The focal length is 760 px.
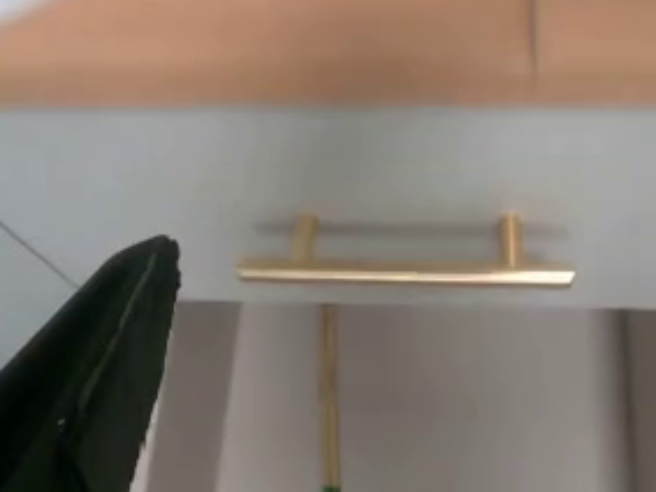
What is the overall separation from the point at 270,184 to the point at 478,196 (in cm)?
9.9

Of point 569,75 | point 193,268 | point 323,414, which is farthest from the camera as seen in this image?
point 323,414

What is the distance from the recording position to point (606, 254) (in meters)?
0.415

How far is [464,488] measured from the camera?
57.1 centimetres

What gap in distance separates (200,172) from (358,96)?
4.20 inches

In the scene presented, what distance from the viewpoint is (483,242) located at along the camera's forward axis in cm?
39.6

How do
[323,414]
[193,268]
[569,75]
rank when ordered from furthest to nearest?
1. [323,414]
2. [193,268]
3. [569,75]

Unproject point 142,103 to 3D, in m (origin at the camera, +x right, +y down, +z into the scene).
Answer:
(-0.065, -0.050, 0.280)

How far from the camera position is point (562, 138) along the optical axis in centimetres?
31.3

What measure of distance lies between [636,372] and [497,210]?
10.58 inches

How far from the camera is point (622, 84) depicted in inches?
10.18

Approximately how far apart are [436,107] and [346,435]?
36.8 centimetres

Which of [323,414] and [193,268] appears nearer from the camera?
[193,268]

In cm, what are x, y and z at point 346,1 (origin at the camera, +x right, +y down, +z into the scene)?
(0.7, -8.7, 27.6)

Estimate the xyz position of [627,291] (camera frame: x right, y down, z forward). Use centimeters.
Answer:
(18.7, 2.8, 45.7)

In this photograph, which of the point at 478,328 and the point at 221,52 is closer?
the point at 221,52

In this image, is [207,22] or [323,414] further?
[323,414]

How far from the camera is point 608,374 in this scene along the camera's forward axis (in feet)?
1.950

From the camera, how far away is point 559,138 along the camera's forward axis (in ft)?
1.027

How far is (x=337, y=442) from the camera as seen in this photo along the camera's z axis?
0.599 meters

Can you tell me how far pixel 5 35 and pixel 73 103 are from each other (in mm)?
32

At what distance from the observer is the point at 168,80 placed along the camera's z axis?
0.897 ft

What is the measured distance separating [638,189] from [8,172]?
0.952ft
